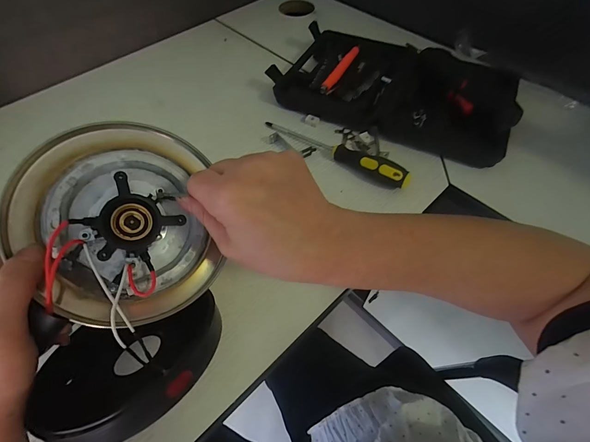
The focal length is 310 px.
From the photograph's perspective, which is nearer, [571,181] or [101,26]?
[571,181]

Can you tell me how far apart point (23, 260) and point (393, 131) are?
1.437 feet

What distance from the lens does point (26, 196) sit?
0.662 ft

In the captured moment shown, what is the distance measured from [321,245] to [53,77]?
638 mm

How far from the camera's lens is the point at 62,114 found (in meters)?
0.474

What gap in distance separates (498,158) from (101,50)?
27.22 inches

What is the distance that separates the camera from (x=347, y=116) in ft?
1.536

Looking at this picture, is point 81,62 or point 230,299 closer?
point 230,299

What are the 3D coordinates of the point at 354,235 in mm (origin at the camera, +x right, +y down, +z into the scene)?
(37, 9, 194)

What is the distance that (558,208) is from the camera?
20.03 inches

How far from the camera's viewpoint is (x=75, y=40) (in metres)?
0.546

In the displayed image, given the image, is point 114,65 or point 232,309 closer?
point 232,309

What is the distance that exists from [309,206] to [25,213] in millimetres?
186

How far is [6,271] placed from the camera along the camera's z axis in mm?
182

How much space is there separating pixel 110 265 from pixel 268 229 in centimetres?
12.8

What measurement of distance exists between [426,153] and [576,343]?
305 mm

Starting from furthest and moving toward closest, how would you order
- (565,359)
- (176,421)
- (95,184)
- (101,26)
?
(101,26) → (176,421) → (95,184) → (565,359)

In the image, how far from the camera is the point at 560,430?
19.3cm

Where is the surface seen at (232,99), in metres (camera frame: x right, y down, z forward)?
(-0.102, -0.199, 0.506)

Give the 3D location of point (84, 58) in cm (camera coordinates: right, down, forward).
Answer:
(-38.7, -29.9, 56.8)

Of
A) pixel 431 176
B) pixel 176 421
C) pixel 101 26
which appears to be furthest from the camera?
pixel 101 26

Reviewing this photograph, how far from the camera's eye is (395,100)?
445 mm

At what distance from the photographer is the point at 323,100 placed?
0.480 meters
